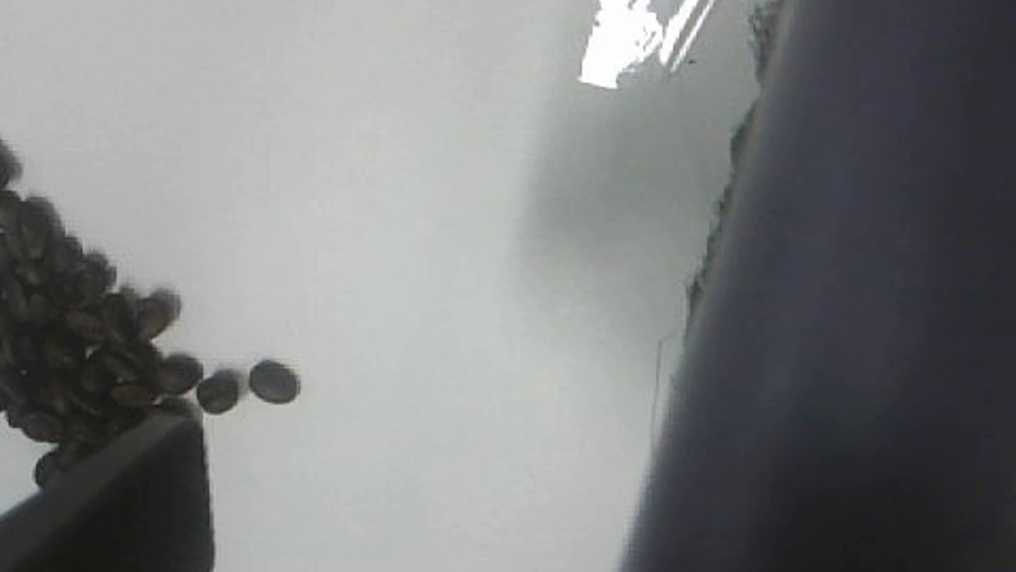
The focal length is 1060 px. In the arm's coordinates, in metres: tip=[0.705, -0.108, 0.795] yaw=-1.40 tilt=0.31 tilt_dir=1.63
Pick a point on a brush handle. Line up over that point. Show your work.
Brush handle: pixel (928, 295)
Going straight down, the gripper lands at: (696, 281)
Offset right in the image ≈ 0.031 m
Offset up in the image ≈ 0.041 m
Image right, in the arm's axes = (cos(yaw), sin(yaw)) = (cos(-1.40), sin(-1.40)) = (0.170, -0.985)
Image up, in the arm's axes = (-sin(yaw), cos(yaw)) = (0.985, 0.170)
Move = offset right × image right + offset up × image up = 0.031 × (0.170, -0.985) + 0.041 × (0.985, 0.170) = (0.046, -0.024) m
Goal = tip + move = (0.705, -0.108) + (0.046, -0.024) = (0.751, -0.132) m
Distance to move = √(0.046² + (-0.024)²) = 0.052 m
Lined up before the move (within 0.02 m)? 0.052 ≥ 0.02, so no
